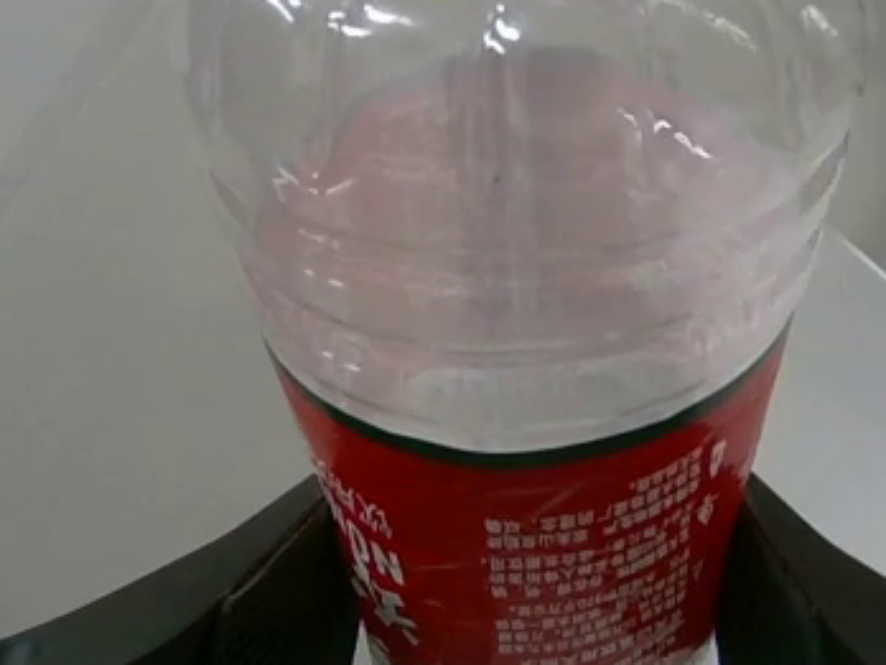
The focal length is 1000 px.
Q: how far are the fingertips from the red-labelled bottle at pixel x=535, y=508?
5.6cm
